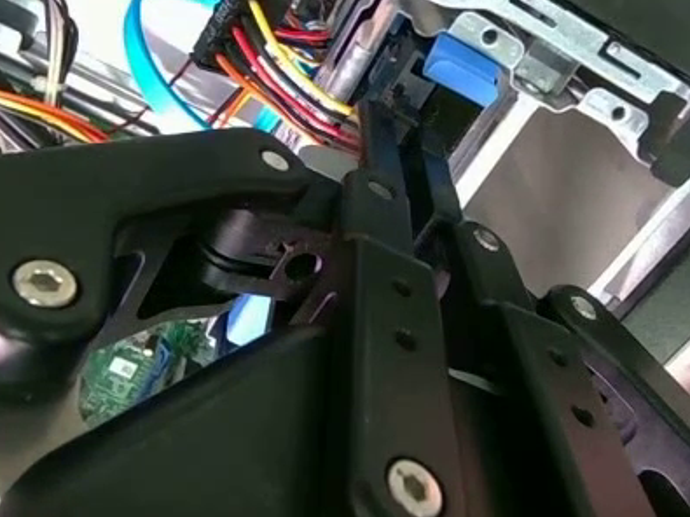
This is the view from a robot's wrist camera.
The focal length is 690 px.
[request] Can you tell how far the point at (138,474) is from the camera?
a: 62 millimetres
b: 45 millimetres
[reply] a
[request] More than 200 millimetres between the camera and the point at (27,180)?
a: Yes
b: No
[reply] b
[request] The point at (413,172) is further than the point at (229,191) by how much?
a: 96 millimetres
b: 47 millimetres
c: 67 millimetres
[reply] b
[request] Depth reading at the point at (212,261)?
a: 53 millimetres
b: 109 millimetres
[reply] b
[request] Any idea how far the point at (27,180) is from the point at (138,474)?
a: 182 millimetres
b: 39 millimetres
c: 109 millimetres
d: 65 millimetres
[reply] b
